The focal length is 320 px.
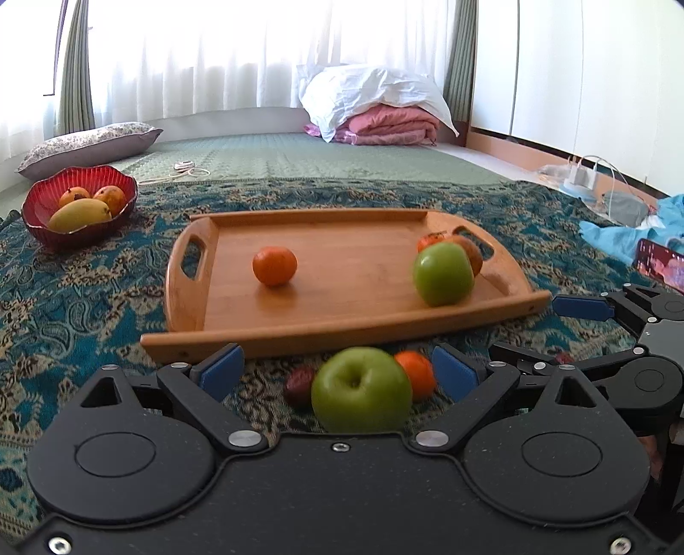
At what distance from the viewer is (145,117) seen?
1.334m

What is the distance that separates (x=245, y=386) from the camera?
200mm

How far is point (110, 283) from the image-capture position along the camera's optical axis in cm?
28.4

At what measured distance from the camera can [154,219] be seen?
43.6 centimetres

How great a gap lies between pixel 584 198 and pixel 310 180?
841mm

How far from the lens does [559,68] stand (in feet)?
3.044

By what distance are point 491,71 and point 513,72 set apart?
0.629 ft

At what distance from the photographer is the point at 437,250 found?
0.897 ft

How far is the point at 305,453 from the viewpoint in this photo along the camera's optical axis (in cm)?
5.7

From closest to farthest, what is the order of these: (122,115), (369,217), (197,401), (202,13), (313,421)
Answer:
(197,401)
(313,421)
(369,217)
(202,13)
(122,115)

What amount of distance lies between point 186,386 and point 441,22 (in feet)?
7.137

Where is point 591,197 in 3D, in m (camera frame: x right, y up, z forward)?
(0.812, 0.230, 0.771)

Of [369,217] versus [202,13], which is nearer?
[369,217]

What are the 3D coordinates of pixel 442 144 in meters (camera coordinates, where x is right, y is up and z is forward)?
(0.603, 0.735, 1.705)

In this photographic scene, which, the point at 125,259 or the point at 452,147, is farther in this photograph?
the point at 452,147

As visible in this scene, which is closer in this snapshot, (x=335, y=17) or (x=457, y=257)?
(x=457, y=257)

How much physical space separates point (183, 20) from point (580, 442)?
6.299 feet

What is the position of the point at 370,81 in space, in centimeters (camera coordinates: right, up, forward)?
(14.4, 88.7, 131.9)

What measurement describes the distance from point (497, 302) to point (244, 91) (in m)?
1.660

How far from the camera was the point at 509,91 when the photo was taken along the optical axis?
1249 millimetres

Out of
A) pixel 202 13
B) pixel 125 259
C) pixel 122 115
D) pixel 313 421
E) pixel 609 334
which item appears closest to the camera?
pixel 313 421

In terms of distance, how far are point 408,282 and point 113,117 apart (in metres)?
1.817

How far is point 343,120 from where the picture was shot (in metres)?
1.341
